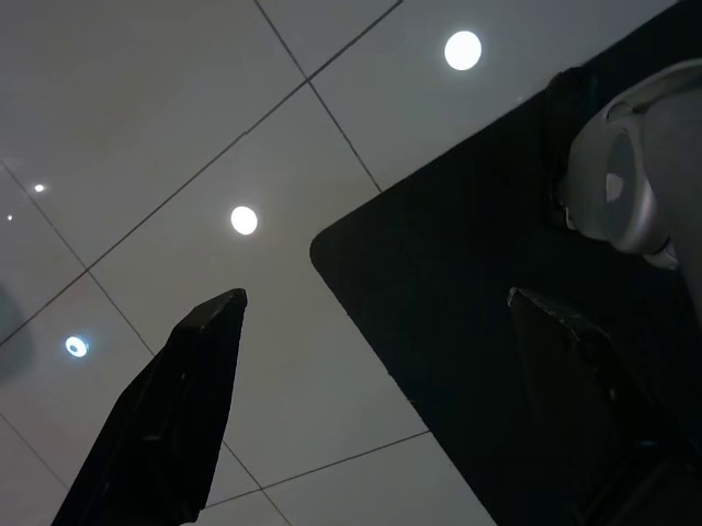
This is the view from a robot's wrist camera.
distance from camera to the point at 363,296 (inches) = 28.5
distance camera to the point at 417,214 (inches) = 26.0
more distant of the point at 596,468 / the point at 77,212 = point at 77,212
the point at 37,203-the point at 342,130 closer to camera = point at 342,130
